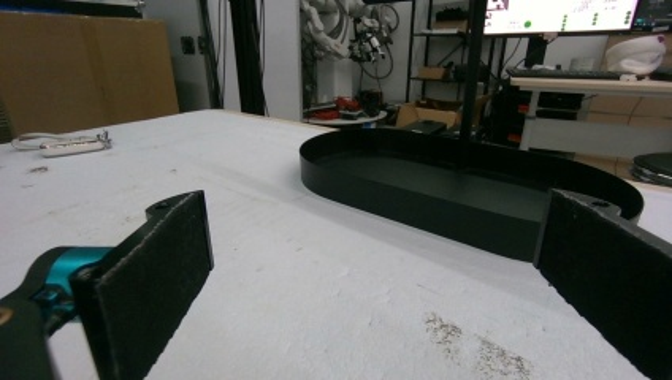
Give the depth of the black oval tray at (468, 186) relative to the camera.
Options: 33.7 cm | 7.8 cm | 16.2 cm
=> 33.7 cm
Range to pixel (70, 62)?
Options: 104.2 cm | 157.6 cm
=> 157.6 cm
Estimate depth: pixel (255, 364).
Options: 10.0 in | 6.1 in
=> 6.1 in
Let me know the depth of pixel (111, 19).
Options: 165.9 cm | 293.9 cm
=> 165.9 cm
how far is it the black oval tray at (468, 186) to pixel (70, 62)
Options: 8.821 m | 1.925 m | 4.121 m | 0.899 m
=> 1.925 m
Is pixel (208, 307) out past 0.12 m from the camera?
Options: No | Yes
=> Yes
